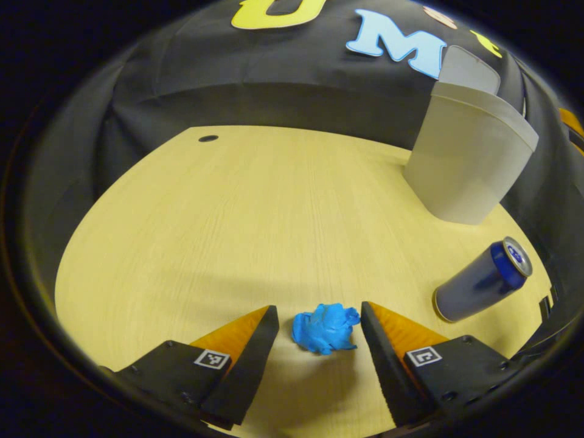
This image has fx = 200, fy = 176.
What's the z-distance of the spot at pixel column 359, row 209 from the camera, in centimeters? -> 30 cm
Compare the spot at pixel column 360, row 199 with the spot at pixel column 207, row 352: which one is closer to the camera? -> the spot at pixel column 207, row 352
Could you estimate how far the spot at pixel column 420, row 263 is from the camera, in centimeters? -> 22 cm
From the camera, how far is the spot at pixel column 337, row 98, in centimeters? -> 50 cm
farther from camera: the spot at pixel column 241, row 148 or the spot at pixel column 282, row 196? -> the spot at pixel column 241, row 148
